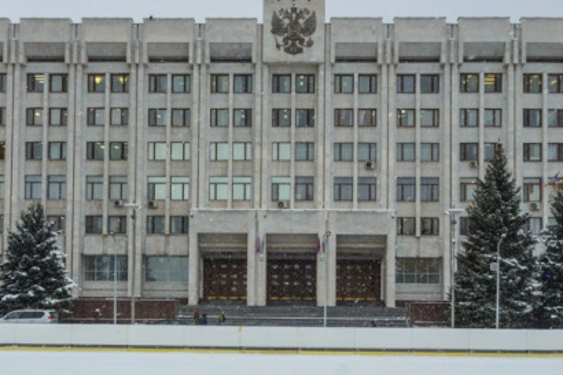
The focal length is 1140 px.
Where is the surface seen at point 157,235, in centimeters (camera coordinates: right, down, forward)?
(-805, 312, 7350)

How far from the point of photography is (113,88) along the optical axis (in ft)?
246

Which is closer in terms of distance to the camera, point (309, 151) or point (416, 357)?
point (416, 357)

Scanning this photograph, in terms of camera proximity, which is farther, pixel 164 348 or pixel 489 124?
pixel 489 124

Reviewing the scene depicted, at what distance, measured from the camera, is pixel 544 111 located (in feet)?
249

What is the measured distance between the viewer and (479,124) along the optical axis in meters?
75.9

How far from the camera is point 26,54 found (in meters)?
74.9

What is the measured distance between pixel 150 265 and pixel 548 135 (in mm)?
27301

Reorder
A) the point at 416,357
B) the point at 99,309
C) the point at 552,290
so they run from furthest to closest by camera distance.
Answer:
the point at 99,309, the point at 552,290, the point at 416,357

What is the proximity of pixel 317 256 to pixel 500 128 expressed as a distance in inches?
580

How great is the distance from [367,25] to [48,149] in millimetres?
22545

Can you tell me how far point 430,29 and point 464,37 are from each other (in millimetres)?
2260

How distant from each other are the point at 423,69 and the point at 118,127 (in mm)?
20476

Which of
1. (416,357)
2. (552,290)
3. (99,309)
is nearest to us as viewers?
(416,357)

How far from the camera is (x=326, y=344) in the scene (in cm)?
3809

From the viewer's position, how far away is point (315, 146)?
7538 centimetres

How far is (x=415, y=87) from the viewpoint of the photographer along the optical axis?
76.0 meters

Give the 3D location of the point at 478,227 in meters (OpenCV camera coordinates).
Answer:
(10.12, 2.05, 59.98)

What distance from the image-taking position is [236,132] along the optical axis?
75.0m

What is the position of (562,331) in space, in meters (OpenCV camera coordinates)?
(9.31, 4.80, 38.99)

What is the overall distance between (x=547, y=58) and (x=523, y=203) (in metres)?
9.72

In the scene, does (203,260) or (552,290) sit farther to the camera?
(203,260)

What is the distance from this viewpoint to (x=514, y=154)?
248 ft
